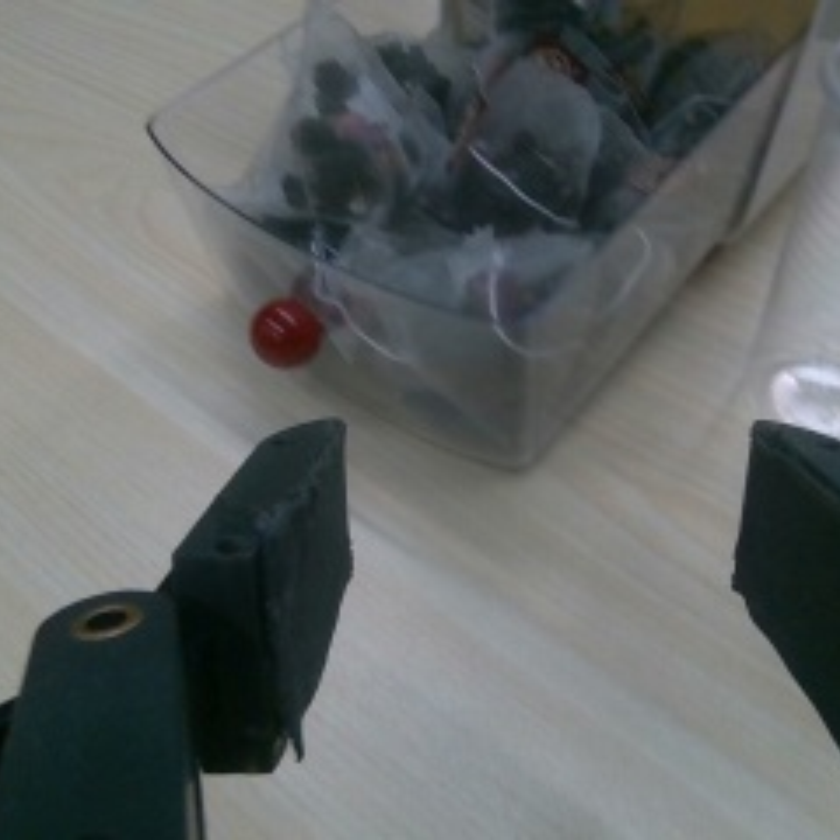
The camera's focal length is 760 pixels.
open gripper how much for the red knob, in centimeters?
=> About 1.6 centimeters.
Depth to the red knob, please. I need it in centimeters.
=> About 18.1 centimeters.
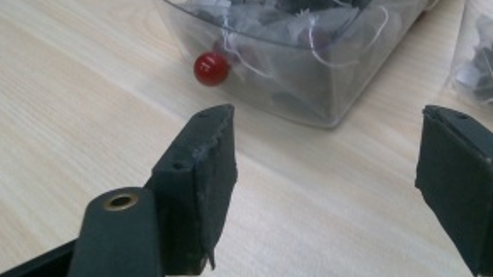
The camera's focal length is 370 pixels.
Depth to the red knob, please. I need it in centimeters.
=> About 18.2 centimeters.
